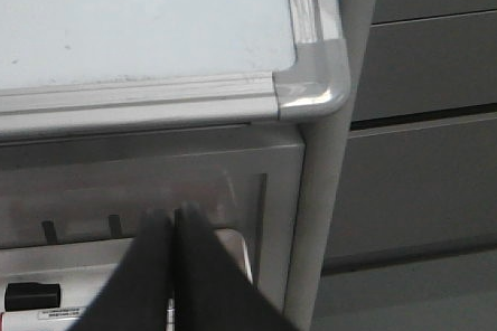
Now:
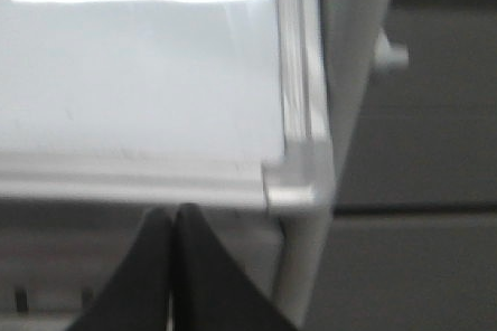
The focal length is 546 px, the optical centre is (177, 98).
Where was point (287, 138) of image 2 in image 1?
[296, 42]
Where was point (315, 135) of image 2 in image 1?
[326, 36]
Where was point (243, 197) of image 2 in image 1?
[254, 105]
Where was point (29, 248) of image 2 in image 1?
[49, 183]
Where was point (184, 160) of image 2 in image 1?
[190, 78]
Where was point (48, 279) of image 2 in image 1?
[73, 210]
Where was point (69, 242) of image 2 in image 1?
[88, 173]
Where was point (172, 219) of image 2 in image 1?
on the gripper
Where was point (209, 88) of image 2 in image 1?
[210, 0]
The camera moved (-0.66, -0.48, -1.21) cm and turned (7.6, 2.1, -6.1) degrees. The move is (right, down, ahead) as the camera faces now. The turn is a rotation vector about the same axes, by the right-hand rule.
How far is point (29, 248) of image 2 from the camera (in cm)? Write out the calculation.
In image 1: (49, 183)
Lens distortion: small
Without the rotation = (49, 183) rotated by (-7.6, -2.1, 6.1) degrees = (11, 244)
Disparity in x = 11 − 29 = -18 px
Pixels from centre = 11 − 177 = -166 px
Depth = (focal length × move right − pixels from centre × move ahead) / disparity = (546 × (-0.66) − (-166) × (-1.21)) / (-18) = (-360.36 − 200.86) / (-18) = -561.22 / (-18) = 31.2 cm
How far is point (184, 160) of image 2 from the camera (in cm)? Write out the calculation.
In image 1: (190, 78)
Lens distortion: small
Without the rotation = (190, 78) rotated by (-7.6, -2.1, 6.1) degrees = (168, 151)
Disparity in x = 168 − 184 = -16 px
Pixels from centre = 168 − 177 = -9 px
Depth = (focal length × move right − pixels from centre × move ahead) / disparity = (546 × (-0.66) − (-9) × (-1.21)) / (-16) = (-360.36 − 10.89) / (-16) = -371.25 / (-16) = 23.2 cm
